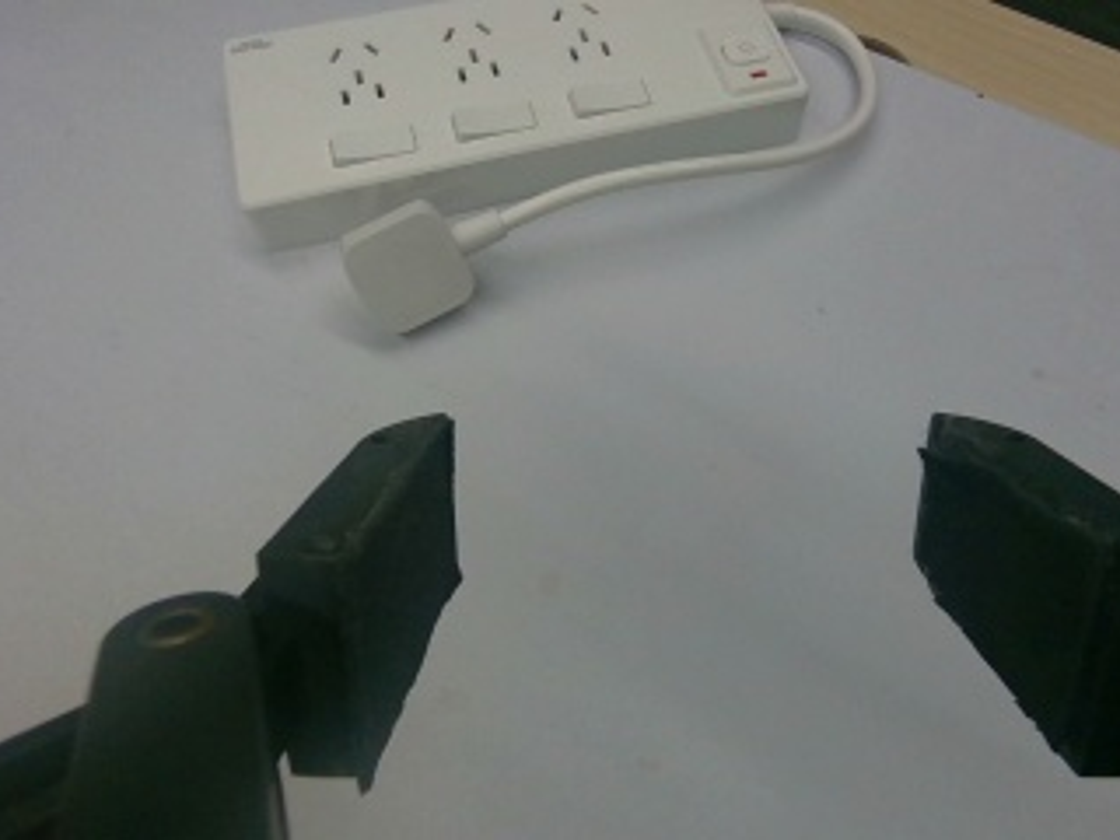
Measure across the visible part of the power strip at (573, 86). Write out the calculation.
Actual size: about 20.7 cm
Edges: (237, 148), (781, 49)
Size in pixels = sqrt((781 - 237)^2 + (148 - 49)^2) = 553 px
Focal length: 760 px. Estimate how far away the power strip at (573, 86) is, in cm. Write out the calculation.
Distance = focal length * actual size / size in pixels = 760 * 20.7 / 553 = 28.4 cm
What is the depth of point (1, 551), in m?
0.229
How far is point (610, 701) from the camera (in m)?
0.217
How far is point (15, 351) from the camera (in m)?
0.260
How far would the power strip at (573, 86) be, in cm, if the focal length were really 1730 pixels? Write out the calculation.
Distance = focal length * actual size / size in pixels = 1730 * 20.7 / 553 = 64.8 cm
